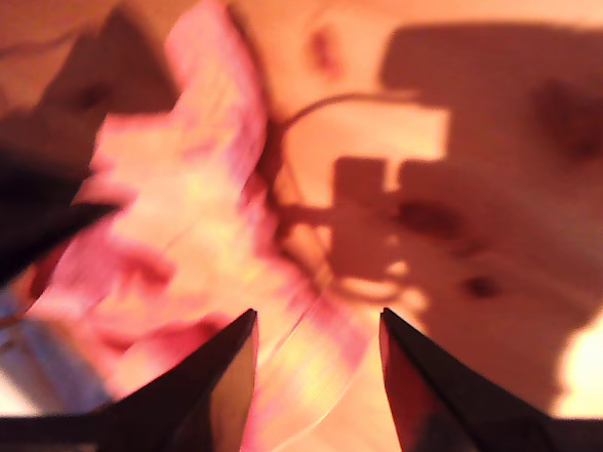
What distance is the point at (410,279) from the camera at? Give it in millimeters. 248 mm
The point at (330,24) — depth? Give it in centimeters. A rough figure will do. 25 cm
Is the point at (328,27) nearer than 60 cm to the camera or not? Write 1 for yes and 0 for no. 1
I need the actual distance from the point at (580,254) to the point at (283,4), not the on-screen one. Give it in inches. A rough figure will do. 8 in
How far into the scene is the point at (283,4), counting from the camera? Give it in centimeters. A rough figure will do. 26 cm
